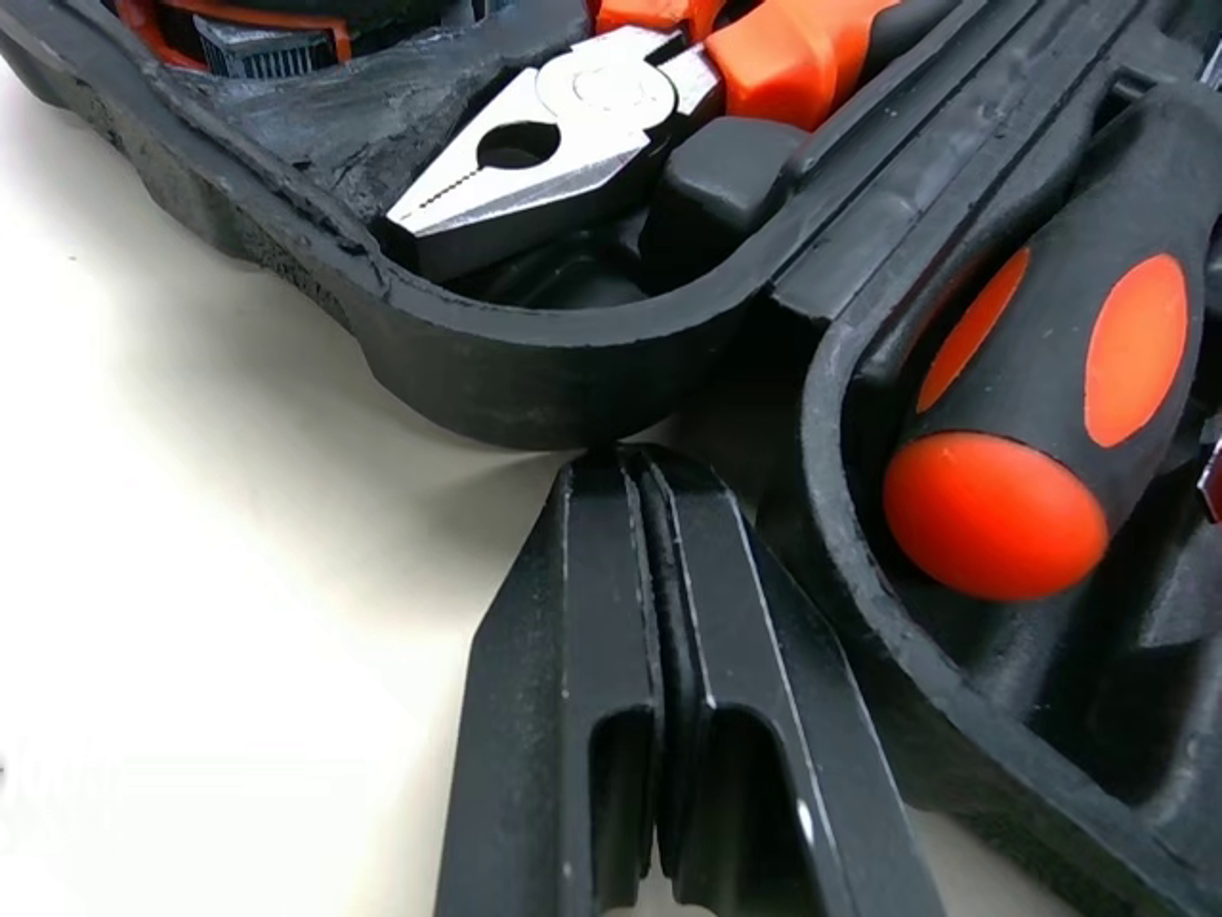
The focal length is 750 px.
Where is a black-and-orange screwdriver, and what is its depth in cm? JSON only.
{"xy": [1054, 390], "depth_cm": 7.9}
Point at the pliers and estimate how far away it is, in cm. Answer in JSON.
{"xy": [566, 148], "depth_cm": 9.7}
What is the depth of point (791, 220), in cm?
8.6
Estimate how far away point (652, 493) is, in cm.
7.8
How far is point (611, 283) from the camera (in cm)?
10.1
